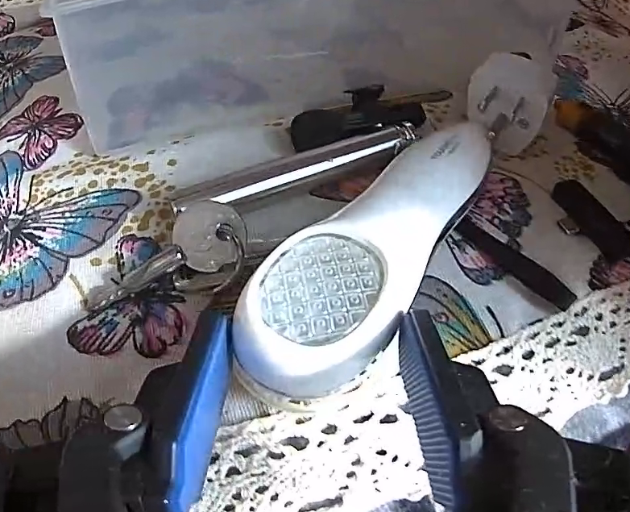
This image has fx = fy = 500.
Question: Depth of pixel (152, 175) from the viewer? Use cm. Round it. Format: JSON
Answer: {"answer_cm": 19}

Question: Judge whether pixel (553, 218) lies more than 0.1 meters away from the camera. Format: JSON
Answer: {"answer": true}

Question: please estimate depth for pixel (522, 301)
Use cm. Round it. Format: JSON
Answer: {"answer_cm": 15}

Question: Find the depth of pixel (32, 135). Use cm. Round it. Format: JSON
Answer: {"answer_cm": 21}

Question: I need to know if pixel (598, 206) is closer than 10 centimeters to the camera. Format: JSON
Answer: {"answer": false}

